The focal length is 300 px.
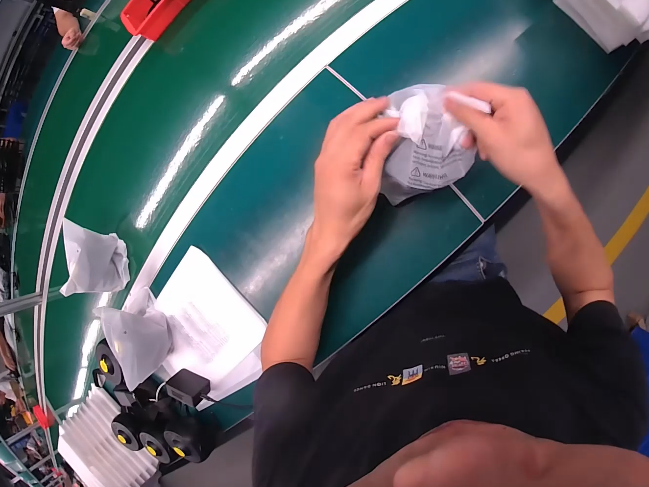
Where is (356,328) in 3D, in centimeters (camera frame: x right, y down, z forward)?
(4.9, 13.3, 45.9)

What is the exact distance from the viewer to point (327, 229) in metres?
0.319

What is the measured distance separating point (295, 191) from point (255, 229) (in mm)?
94

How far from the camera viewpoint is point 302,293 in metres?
0.359

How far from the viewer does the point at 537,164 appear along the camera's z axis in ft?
0.697

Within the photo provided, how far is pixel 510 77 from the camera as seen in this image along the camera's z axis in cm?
43.2

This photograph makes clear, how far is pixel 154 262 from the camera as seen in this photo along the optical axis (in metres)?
0.567

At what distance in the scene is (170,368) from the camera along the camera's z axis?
59.3 centimetres

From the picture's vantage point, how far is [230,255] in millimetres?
513

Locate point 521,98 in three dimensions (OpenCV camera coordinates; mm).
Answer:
(168, -128, 198)

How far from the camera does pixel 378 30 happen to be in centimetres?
40.2

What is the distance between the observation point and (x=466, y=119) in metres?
0.245

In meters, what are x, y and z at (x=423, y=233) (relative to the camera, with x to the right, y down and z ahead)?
(0.145, -0.014, 0.426)

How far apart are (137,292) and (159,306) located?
0.070 m

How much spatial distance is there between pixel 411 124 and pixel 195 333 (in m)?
0.548
